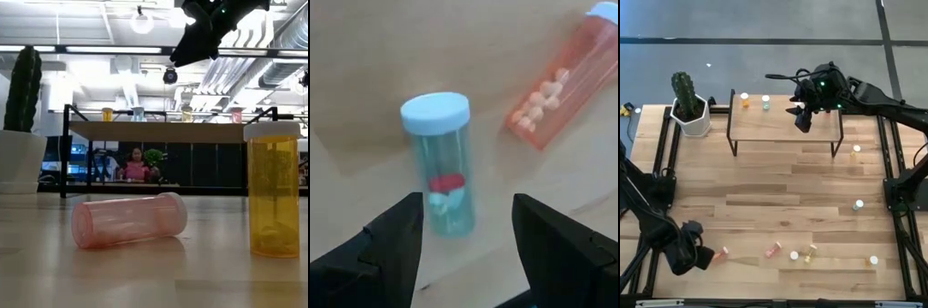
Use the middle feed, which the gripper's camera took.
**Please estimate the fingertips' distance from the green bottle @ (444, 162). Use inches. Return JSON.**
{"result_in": 1.4}

